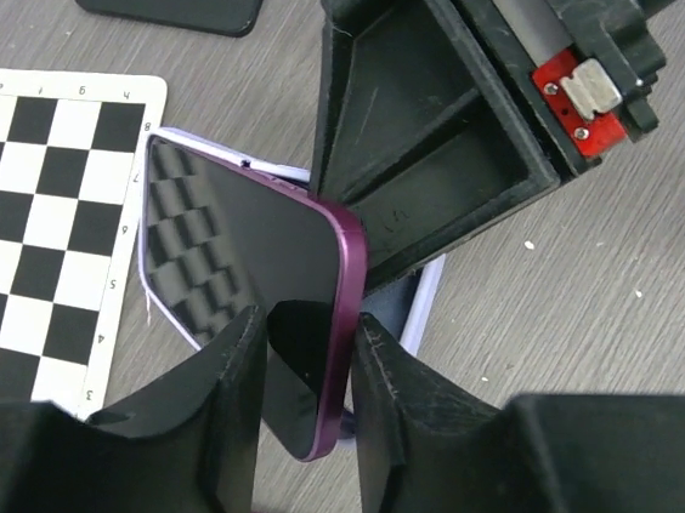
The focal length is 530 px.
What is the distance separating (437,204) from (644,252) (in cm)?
22.3

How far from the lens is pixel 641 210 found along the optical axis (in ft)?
0.983

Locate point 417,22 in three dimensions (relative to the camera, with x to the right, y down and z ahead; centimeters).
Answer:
(1.7, -5.3, 12.0)

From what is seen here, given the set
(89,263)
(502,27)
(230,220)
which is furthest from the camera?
(89,263)

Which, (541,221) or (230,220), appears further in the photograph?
(541,221)

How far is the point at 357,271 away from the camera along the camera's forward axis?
0.430 ft

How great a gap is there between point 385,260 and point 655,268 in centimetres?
22.5

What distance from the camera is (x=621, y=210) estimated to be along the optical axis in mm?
302

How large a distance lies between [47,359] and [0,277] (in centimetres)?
7.3

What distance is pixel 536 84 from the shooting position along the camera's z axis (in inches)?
3.95

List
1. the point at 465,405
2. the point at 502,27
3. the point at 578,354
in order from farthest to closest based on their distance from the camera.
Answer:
the point at 578,354 > the point at 502,27 > the point at 465,405

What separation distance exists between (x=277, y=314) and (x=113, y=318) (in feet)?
0.768

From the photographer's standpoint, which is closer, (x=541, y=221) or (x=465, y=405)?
(x=465, y=405)

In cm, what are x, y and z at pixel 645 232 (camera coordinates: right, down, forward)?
(16.8, -1.3, 29.8)

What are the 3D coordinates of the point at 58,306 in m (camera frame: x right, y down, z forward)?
(-0.195, 0.034, 0.349)

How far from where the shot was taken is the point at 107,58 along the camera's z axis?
0.377 m

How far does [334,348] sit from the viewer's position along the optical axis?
0.133 meters

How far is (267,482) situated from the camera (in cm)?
30.9

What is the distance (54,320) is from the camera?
1.141ft

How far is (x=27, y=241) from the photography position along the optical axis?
36.2cm

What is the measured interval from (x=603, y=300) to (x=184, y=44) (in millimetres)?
320

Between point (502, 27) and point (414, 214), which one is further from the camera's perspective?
point (414, 214)

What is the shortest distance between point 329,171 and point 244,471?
7.7cm
